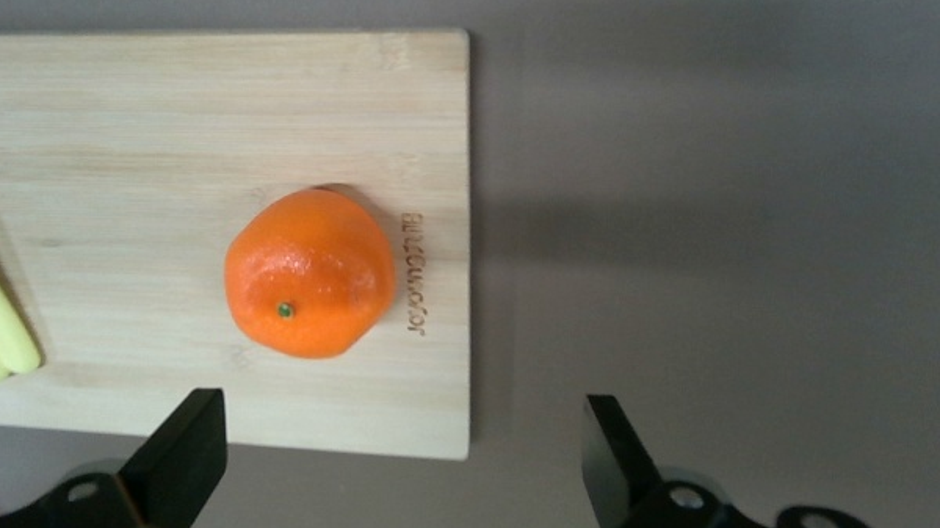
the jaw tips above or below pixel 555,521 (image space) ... above
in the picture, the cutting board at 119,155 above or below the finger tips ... above
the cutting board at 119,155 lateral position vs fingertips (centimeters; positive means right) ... -15.0
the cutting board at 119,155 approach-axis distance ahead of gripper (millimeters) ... 140
